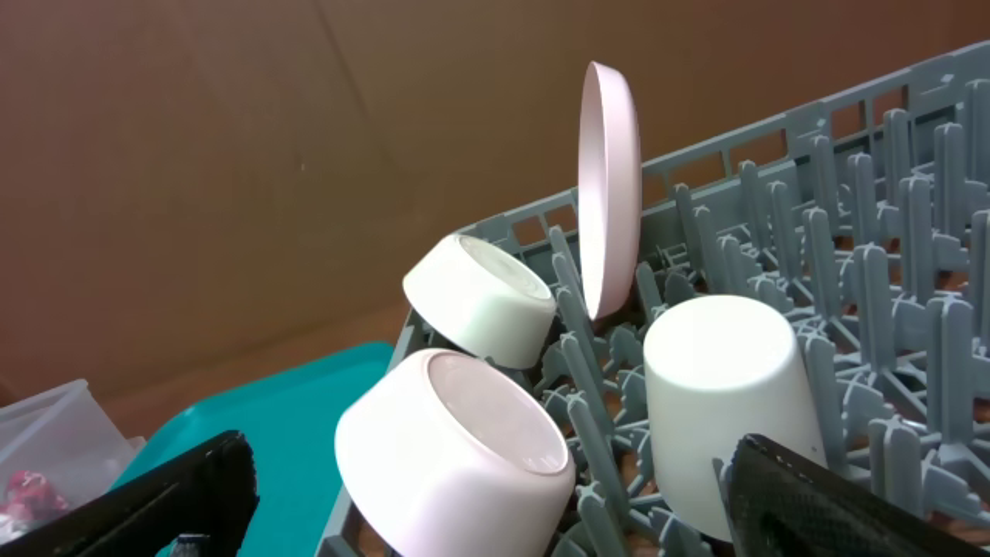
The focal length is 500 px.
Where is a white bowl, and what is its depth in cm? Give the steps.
Pixel: (480, 296)
Endpoints: (423, 260), (543, 340)
Span in pixels = √((543 - 423)² + (340 - 260)²) = 144 px
Physical span ≈ 10.0 cm
Distance = focal length · physical span / span in pixels = 500 · 10.0 / 144 = 34.7 cm
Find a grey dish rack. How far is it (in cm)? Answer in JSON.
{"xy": [812, 271], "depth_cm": 31.3}
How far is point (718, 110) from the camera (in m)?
0.546
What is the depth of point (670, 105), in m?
0.544
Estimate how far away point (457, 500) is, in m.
0.187
